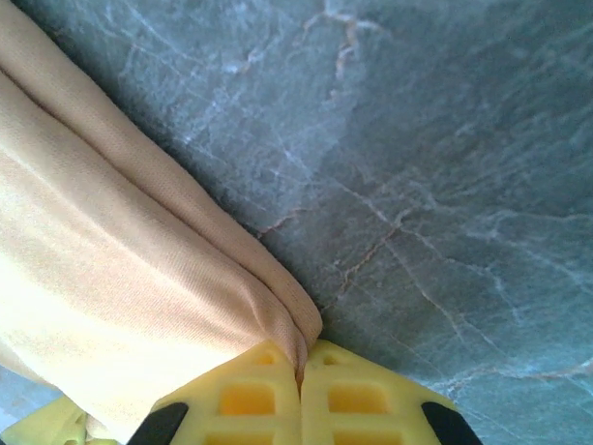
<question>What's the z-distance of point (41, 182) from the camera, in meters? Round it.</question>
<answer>It's about 0.08 meters away.</answer>
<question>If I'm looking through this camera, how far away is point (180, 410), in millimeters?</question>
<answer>About 62 millimeters from the camera.</answer>
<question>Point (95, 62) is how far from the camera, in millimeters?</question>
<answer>Close to 66 millimeters.</answer>
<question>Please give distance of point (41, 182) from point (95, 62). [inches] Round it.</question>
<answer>Straight line: 1 inch.</answer>
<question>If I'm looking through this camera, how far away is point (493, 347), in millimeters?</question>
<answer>Roughly 70 millimeters from the viewpoint.</answer>
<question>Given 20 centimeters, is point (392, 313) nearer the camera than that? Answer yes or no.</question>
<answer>yes</answer>
